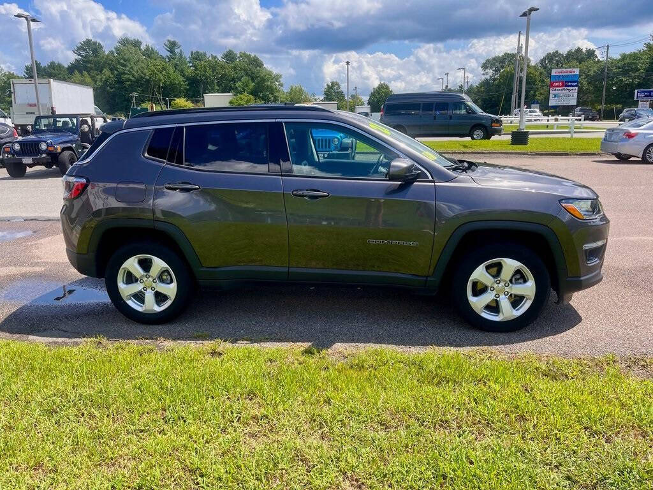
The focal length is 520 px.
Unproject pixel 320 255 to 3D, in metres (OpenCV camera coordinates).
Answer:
(-0.05, 0.09, 4.24)

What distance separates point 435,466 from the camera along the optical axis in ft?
8.24

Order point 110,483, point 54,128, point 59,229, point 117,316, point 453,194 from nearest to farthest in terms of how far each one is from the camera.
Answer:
point 110,483, point 453,194, point 117,316, point 59,229, point 54,128

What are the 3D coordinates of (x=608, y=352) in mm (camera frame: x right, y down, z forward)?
(2074, 790, 3850)

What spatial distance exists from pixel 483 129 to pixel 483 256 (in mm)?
22203

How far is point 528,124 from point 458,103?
1846 centimetres

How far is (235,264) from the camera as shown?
4.37 metres

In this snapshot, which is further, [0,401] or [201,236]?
[201,236]

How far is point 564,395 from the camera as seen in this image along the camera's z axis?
307cm

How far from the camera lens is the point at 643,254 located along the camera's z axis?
6.40 meters

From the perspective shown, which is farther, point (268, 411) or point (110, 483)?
point (268, 411)

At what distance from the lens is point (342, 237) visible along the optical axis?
13.7ft

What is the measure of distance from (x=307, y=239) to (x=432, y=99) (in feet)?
73.2

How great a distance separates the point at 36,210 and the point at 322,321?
26.0 ft

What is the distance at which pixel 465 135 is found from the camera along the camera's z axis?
25031 millimetres

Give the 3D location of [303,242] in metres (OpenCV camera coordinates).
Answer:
(-0.19, -0.02, 4.21)

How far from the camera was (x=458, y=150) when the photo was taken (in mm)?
18891

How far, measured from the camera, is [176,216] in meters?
4.27

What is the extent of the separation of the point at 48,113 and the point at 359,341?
34980 millimetres

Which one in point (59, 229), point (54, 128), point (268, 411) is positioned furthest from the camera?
point (54, 128)

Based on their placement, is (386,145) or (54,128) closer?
(386,145)

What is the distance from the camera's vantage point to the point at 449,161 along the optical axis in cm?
474

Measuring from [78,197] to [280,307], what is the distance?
2.02m
